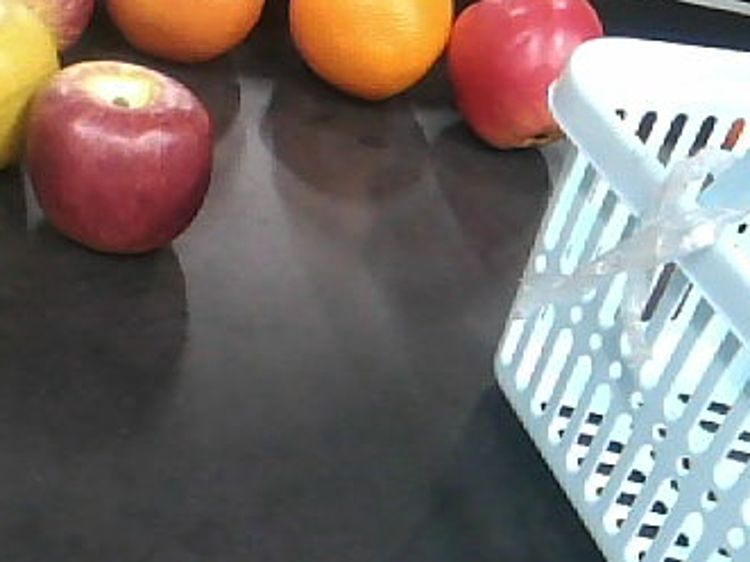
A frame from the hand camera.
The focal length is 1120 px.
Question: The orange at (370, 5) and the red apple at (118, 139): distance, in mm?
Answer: 228mm

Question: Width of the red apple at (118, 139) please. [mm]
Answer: 77mm

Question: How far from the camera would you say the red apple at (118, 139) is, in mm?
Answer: 465mm

